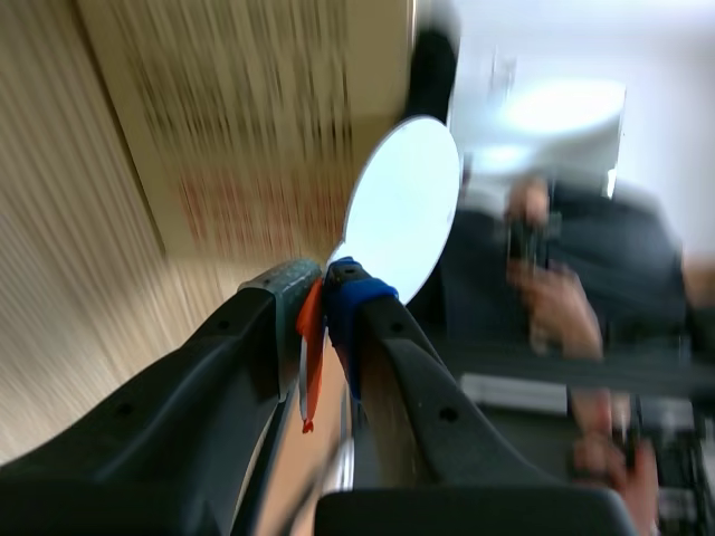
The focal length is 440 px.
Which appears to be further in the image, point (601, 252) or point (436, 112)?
point (601, 252)

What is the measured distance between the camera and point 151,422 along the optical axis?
0.192 ft

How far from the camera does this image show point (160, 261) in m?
0.19

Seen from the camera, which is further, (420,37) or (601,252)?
(601,252)

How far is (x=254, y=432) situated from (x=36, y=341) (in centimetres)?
8.6

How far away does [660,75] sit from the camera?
224.3cm

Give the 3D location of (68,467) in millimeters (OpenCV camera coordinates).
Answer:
(-35, 24, 51)

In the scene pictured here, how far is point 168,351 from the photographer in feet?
0.66

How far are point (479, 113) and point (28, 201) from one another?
2.77 m

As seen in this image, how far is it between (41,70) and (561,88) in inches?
104.60

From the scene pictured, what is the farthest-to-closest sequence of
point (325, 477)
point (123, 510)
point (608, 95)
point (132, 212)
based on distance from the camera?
1. point (608, 95)
2. point (325, 477)
3. point (132, 212)
4. point (123, 510)

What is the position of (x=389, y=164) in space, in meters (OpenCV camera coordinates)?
(0.008, -0.031, 0.133)

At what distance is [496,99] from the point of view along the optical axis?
2.49 meters

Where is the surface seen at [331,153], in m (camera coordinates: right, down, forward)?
(-0.011, -0.036, 0.142)

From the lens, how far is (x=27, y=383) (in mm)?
128

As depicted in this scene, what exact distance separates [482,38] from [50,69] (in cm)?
259.2

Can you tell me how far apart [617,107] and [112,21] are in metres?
2.79

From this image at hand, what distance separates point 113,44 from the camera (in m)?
0.13

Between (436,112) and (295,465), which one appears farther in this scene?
(295,465)

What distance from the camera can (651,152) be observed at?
7.513ft

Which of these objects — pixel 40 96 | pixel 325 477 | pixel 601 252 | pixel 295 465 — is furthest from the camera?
pixel 601 252

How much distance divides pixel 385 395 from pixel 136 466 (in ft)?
0.13

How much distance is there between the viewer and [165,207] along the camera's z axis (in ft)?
0.56
